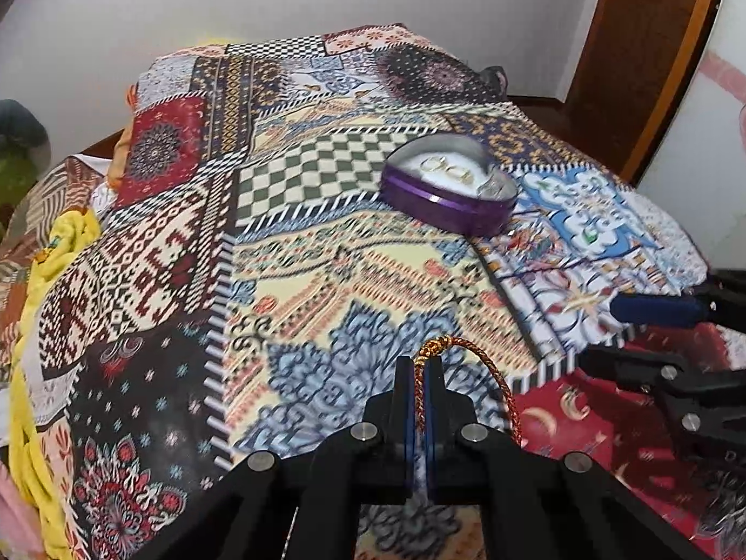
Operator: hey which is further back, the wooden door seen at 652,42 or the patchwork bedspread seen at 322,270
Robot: the wooden door
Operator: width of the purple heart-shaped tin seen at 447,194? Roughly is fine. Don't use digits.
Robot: ten centimetres
